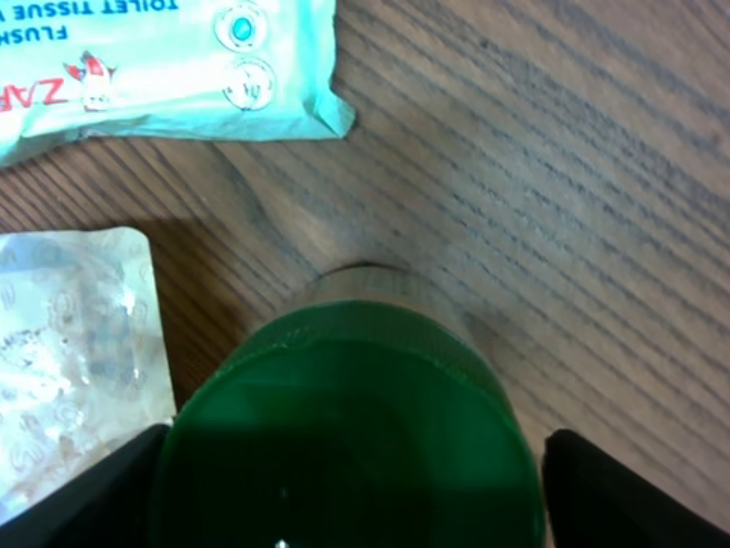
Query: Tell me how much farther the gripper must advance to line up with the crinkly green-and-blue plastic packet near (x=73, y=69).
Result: 6.5cm
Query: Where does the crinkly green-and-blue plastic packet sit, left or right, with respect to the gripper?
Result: Left
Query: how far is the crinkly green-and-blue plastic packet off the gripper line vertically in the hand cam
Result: Up by 6.6cm
